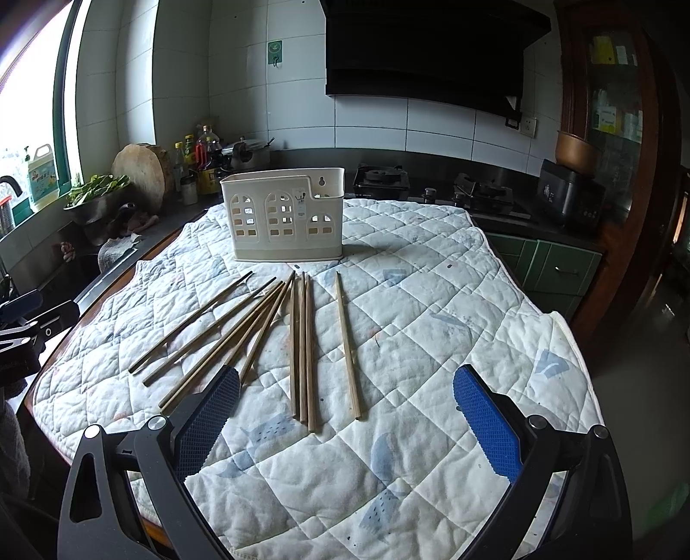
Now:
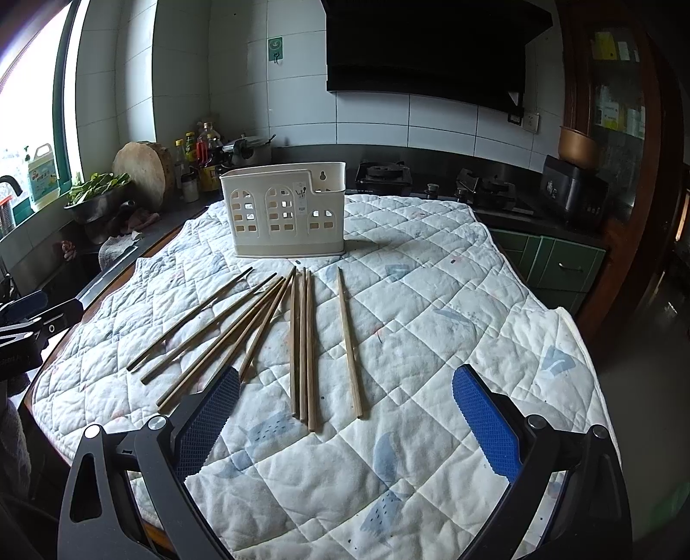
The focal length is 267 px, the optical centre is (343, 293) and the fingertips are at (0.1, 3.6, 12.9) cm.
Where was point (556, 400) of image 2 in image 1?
[550, 402]
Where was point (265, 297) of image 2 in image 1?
[264, 301]
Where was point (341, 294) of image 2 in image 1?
[339, 298]
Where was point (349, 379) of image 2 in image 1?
[348, 382]
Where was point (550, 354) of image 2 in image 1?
[544, 358]
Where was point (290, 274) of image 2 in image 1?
[289, 278]
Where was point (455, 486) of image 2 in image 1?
[451, 485]
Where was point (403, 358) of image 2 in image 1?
[400, 361]
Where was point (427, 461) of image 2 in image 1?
[423, 461]
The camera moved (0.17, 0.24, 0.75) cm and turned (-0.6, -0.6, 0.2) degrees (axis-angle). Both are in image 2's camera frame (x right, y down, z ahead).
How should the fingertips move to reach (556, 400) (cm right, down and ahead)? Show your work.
In image 1: (550, 402)
Lens distortion: too large to triangulate
Estimated depth: about 18.1 cm
Right of the camera: about 20.7 cm
Down from the camera: about 10.4 cm
Offset = (right, down, depth) - fingertips = (20.7, 10.4, 18.1) - (0.1, 3.6, 12.9) = (20.6, 6.8, 5.2) cm
Between the fingers? no
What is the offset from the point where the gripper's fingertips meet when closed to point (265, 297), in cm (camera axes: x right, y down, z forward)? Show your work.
In image 1: (264, 301)
Lens distortion: small
With the camera's turn undone = (264, 301) rotated by (0.6, 0.6, -0.2) degrees = (267, 298)
Parallax in x = 267 - 265 = 2 px, too small to triangulate
Estimated depth: about 32.7 cm
Right of the camera: about -10.0 cm
Down from the camera: about 0.5 cm
Offset = (right, down, depth) - fingertips = (-10.0, 0.5, 32.7) - (0.1, 3.6, 12.9) = (-10.1, -3.1, 19.8) cm
Between the fingers? no
